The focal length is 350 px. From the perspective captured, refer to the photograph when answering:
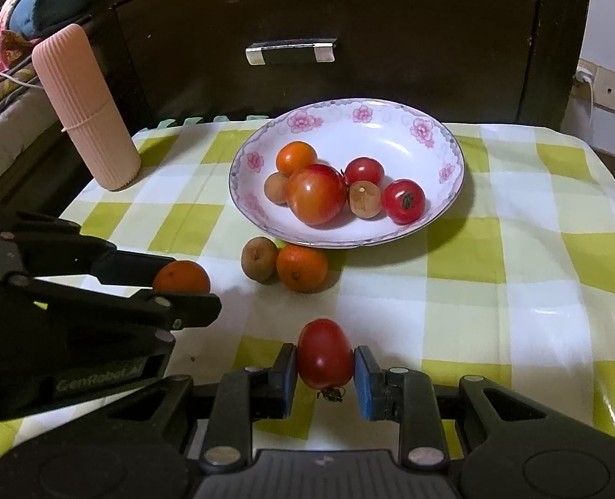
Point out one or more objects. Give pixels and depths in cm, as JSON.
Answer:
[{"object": "white flowered plate", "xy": [414, 137], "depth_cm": 29.2}, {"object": "pink ribbed cylinder", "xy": [84, 109], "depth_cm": 26.5}, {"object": "handle", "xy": [291, 51], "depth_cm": 29.9}, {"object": "green-checked cloth", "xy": [530, 253], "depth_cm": 21.2}, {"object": "large tomato", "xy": [316, 196], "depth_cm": 23.5}, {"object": "orange", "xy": [302, 268], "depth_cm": 21.8}]

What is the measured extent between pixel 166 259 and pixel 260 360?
84mm

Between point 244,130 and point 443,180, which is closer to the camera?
point 443,180

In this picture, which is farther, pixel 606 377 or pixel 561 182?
pixel 561 182

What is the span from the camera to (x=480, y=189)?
10.21 inches

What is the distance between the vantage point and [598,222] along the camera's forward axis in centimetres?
21.0

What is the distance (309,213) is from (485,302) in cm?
13.4

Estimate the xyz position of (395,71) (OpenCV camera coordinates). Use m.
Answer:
(0.083, -0.176, 0.301)

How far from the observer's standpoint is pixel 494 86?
0.27 m

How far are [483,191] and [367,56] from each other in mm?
170

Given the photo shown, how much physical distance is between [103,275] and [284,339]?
0.12 m

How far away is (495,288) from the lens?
20.6cm

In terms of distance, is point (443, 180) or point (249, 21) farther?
point (249, 21)

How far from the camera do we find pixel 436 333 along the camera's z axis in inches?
7.75

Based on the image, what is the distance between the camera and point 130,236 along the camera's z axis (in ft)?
0.97

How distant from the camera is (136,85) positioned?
15.51 inches

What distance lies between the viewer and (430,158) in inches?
10.72

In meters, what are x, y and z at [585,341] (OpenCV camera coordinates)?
(0.172, 0.054, 0.157)
